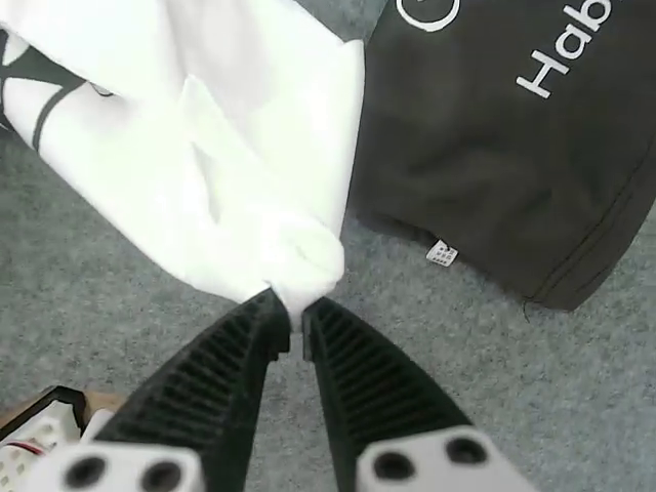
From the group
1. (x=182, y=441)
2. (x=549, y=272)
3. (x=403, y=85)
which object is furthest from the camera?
(x=549, y=272)

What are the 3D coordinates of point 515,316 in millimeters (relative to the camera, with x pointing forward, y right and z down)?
(277, 114, 45)

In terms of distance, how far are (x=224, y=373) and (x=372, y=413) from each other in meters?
0.03

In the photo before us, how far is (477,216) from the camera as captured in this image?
23.6 cm

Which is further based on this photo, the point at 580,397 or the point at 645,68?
the point at 580,397

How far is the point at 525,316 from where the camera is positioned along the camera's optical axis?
278 millimetres

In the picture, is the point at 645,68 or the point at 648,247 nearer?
the point at 645,68

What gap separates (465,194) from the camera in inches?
9.12

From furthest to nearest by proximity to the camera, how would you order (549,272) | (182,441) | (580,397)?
1. (580,397)
2. (549,272)
3. (182,441)

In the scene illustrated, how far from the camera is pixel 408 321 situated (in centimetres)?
26.8

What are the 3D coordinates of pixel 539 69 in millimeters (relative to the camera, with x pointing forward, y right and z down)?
(223, 104, -82)

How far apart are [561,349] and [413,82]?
18.8 centimetres

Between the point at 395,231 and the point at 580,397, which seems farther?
the point at 580,397

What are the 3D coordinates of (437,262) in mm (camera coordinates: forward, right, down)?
(262, 65, 12)

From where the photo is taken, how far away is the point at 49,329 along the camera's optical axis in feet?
0.79

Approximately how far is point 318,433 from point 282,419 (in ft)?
0.08

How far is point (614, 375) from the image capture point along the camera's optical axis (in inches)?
11.74

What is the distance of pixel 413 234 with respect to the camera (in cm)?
25.5

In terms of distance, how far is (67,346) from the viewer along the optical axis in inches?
9.62

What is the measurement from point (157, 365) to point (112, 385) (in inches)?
1.04

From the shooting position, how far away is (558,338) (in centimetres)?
28.5

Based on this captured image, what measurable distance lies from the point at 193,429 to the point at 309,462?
0.733ft

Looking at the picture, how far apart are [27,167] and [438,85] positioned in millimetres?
197
